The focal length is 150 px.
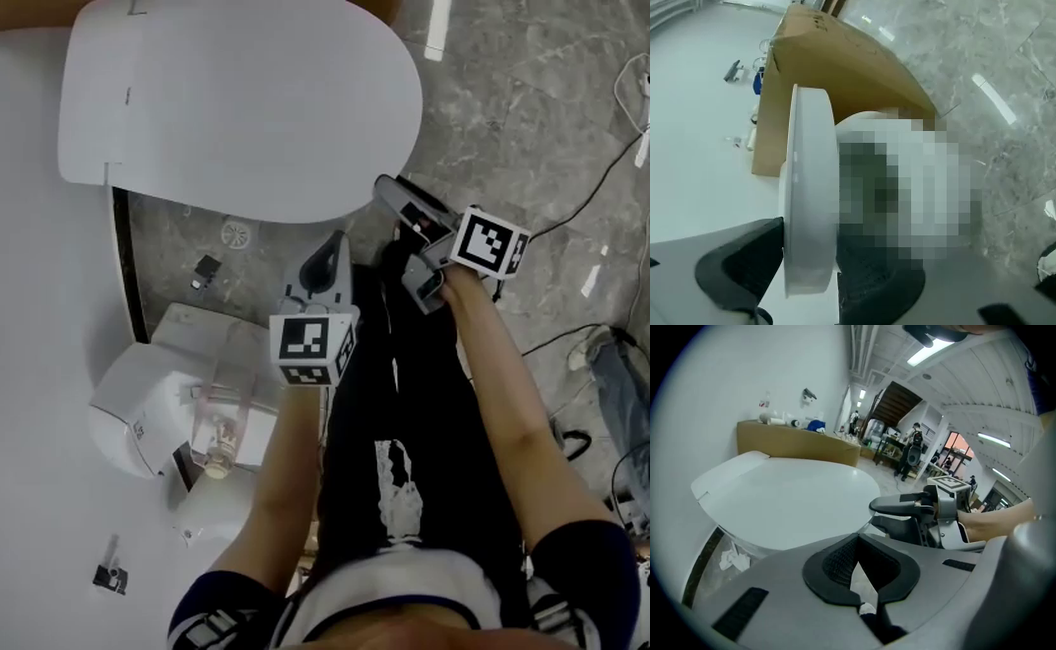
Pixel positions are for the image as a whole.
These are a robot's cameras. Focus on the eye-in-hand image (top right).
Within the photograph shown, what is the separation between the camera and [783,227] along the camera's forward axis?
93 mm

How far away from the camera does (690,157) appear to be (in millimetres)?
551

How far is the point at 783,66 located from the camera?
266mm

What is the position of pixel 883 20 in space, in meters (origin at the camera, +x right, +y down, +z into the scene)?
(0.292, -1.017, 0.846)

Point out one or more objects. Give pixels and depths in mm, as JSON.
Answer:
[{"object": "smooth white oval toilet lid", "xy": [808, 184], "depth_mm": 99}]

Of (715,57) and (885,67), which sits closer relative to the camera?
(885,67)

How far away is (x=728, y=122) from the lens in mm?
778

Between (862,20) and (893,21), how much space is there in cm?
51.1

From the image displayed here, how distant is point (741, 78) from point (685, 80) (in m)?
0.528

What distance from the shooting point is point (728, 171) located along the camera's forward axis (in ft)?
2.249

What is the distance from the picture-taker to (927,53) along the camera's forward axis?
0.611 m

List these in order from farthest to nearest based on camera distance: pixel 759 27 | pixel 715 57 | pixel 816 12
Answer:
pixel 759 27
pixel 715 57
pixel 816 12

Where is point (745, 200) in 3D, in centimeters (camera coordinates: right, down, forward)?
(-59.8, 23.5, 69.5)

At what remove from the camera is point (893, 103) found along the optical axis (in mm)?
470

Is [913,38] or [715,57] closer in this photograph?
[913,38]

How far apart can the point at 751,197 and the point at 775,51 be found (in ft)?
2.595

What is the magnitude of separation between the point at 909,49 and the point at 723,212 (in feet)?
4.437

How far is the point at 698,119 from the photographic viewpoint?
642mm
